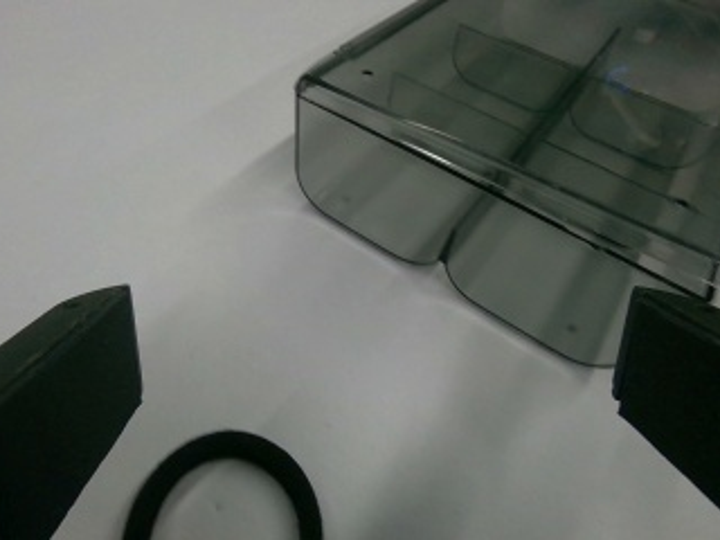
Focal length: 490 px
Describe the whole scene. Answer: A see-through, smoky grey container with divided compartments sits on a white surface at the upper right. Part of a black ring shows at the bottom edge, and two dark gripper fingers come in from the left and right sides.
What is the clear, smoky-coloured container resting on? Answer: It is resting on a plain white surface.
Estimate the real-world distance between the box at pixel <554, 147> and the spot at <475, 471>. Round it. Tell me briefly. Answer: The 3D distance between the box at pixel <554, 147> and the spot at <475, 471> comes to 6 in.
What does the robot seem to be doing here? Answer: Possibly reaching for a black ring
